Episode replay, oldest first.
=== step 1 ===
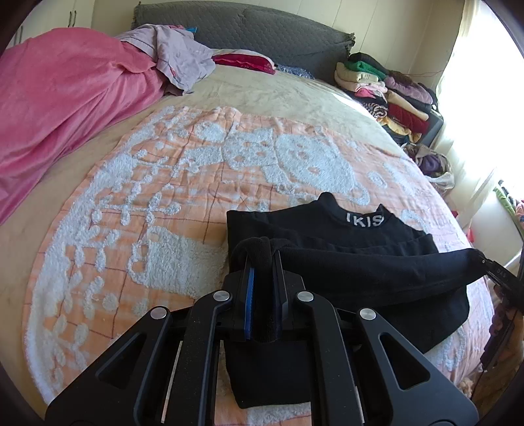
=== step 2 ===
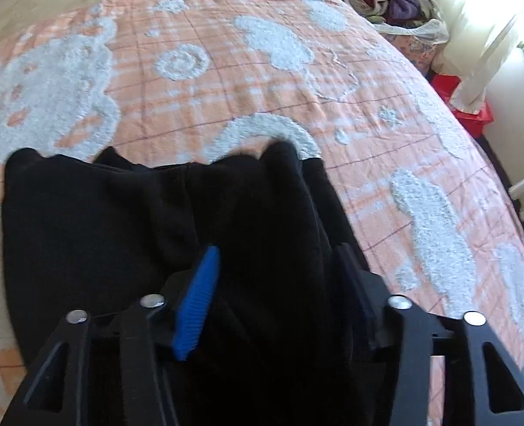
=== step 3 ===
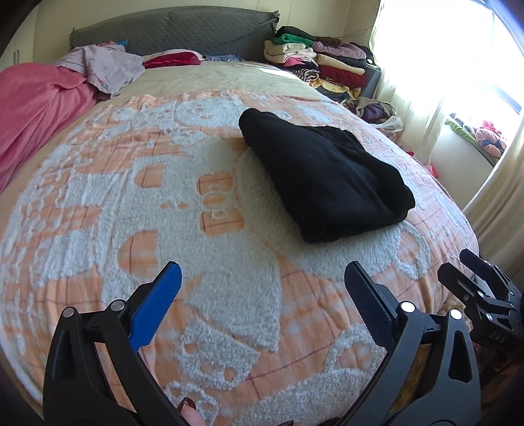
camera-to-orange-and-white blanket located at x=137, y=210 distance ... 20.3cm.
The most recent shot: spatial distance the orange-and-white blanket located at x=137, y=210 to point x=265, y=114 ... 23.9cm.
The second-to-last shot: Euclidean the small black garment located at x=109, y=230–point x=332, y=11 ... 53.1cm.
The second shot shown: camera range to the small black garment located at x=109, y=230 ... 13.5cm.
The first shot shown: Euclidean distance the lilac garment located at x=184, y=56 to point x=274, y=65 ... 104.1cm.
